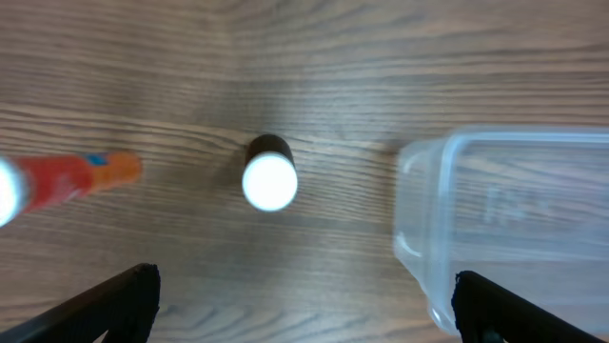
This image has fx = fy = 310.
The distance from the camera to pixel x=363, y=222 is 28.4 cm.
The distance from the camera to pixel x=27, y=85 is 24.7 cm.
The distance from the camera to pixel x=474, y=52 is 28.0 cm.
